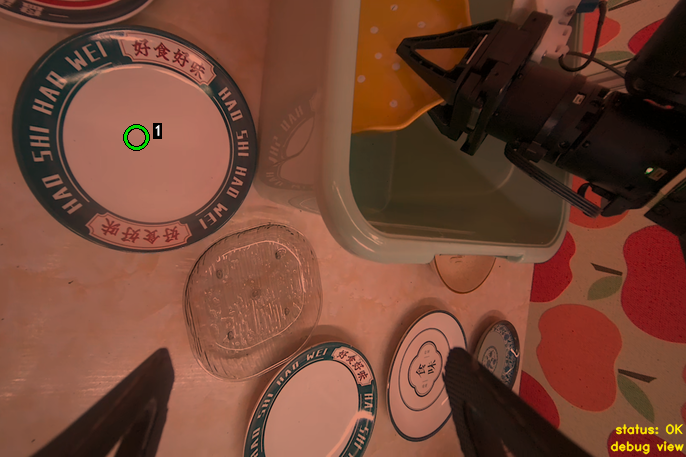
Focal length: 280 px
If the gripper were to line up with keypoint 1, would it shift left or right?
left

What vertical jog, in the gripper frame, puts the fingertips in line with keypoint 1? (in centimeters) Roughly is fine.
up 2 centimeters

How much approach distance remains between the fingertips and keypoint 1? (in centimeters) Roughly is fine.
approximately 19 centimeters

